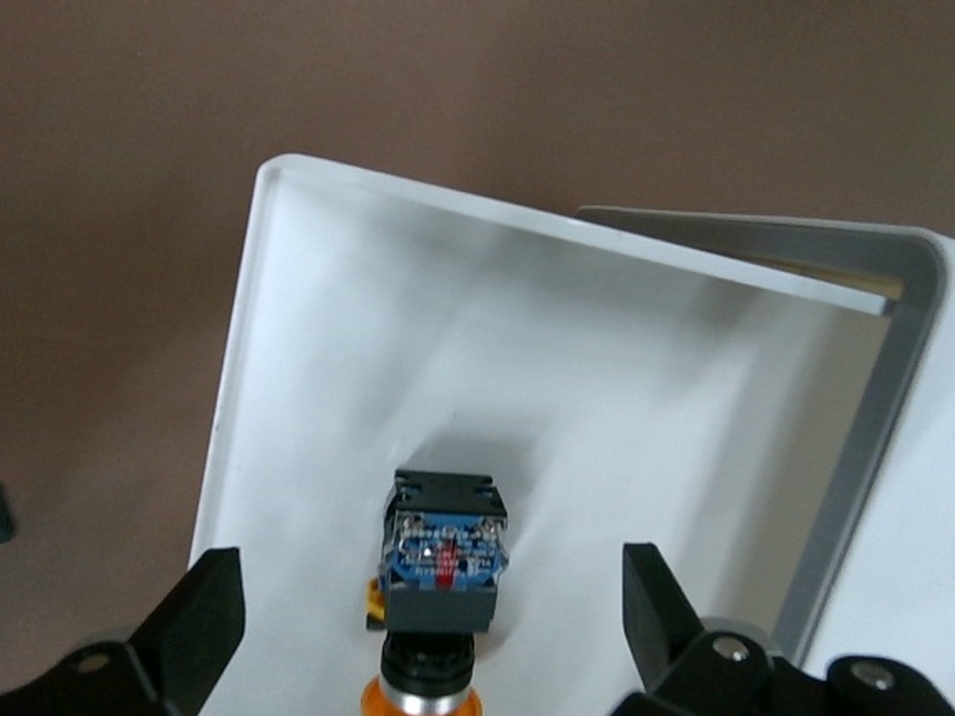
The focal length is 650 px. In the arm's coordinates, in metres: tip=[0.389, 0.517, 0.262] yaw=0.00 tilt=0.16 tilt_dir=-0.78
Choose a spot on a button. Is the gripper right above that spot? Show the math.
Button: at (438, 579)
Going straight down, the gripper lands at: (424, 483)
Offset right in the image ≈ 0.002 m
Offset up in the image ≈ -0.026 m
Image right, in the arm's axes = (cos(yaw), sin(yaw)) = (cos(0.00), sin(0.00)) = (1.000, 0.000)
Image up, in the arm's axes = (-sin(yaw), cos(yaw)) = (0.000, 1.000)
Move = offset right · image right + offset up · image up = 0.002 · (1.000, 0.000) + (-0.026) · (0.000, 1.000) = (0.002, -0.026) m
Target = tip + move = (0.389, 0.517) + (0.002, -0.026) = (0.391, 0.491) m
Distance to move = √(0.002² + (-0.026)²) = 0.026 m
Lined up (within 0.02 m)? 0.026 ≥ 0.02, so no
